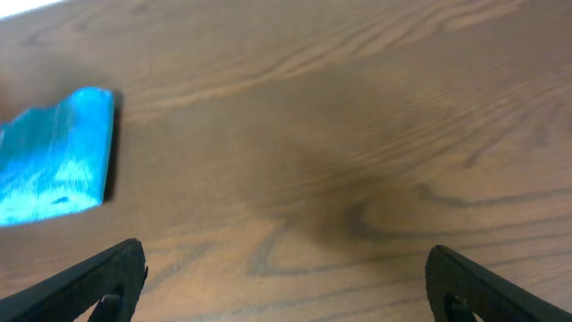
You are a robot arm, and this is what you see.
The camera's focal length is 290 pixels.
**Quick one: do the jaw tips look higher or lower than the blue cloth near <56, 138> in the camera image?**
lower

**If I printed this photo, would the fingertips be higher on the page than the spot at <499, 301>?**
yes

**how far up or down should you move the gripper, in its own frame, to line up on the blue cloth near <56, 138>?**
4.6 centimeters down

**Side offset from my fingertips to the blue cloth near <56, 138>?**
26.9 centimeters left

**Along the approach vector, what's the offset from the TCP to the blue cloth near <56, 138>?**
24.5 centimeters

